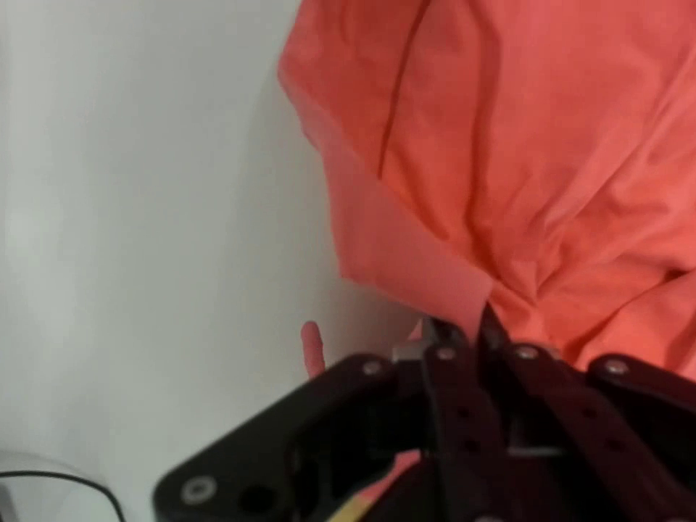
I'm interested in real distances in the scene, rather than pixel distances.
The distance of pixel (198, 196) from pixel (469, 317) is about 20.7 centimeters.
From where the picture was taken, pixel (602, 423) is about 9.4 centimeters away.
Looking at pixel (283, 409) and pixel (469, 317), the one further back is pixel (469, 317).
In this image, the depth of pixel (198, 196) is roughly 31.5 centimeters.
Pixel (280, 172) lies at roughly 30.2 centimeters from the camera.
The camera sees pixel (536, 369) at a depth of 12.1 centimeters.
